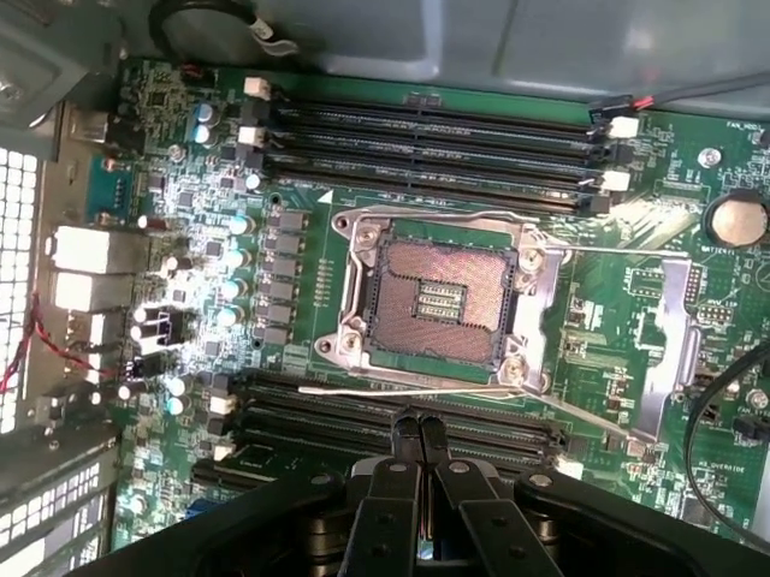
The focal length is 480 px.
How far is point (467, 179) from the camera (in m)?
0.200
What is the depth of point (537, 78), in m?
0.182
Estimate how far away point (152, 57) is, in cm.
21.5
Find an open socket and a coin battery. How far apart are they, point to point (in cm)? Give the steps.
Open socket: at (440, 296), depth: about 20.5 cm
Coin battery: at (735, 220), depth: about 18.5 cm
Offset in the image plane: about 11.8 cm
Depth offset = 20.5 - 18.5 = 2.0 cm
Distance = sqrt(offset in the image plane^2 + depth offset^2) = sqrt(11.8^2 + 2.0^2) = 12.0 cm
